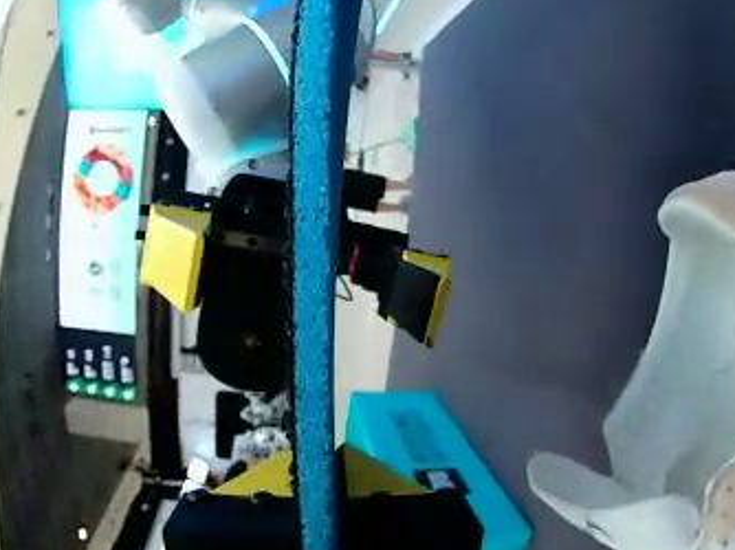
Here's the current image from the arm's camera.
Input: Taking depth into account, what's the distance between the spot at (496, 225) and the spot at (181, 542)? Give it in centimeters. Number only.
Output: 56.0
Input: What is the distance between the camera and the spot at (181, 542)? Give it in centimeters. Number only.
Output: 6.5
Input: how far the spot at (108, 375) from the spot at (599, 478)
Give it in centimeters. Number only.
Output: 741.5
Input: Find the distance between the spot at (108, 375) and the camera. Give it in centimeters. Number only.
Output: 622.9
Input: Guess how far the spot at (34, 507) is from the lens. Give it in centimeters. Number only.
Output: 488.6
Input: What's the z-distance of the spot at (496, 225) from the camera? Give it in centimeters. Number only.
Output: 57.9
Input: How far does the spot at (538, 133) lie from the point of view of this shot? Give it in centimeters. Number only.
Output: 47.9
Input: What's the range from the camera to the spot at (485, 482)? Give it in centimeters. Number only.
Output: 48.6
